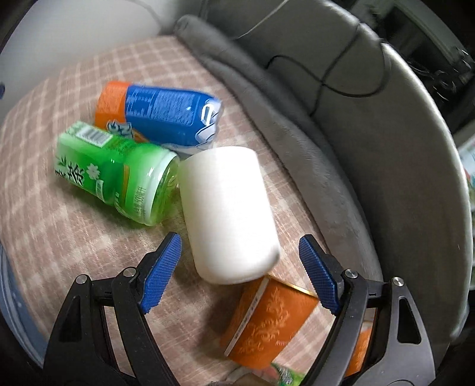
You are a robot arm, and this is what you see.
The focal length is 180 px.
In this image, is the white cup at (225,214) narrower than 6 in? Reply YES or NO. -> YES
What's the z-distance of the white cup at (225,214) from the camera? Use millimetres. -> Roughly 118 mm.
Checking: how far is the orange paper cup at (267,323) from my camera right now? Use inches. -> Estimated at 4.1 in.
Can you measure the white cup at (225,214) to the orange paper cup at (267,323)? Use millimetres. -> About 88 mm.
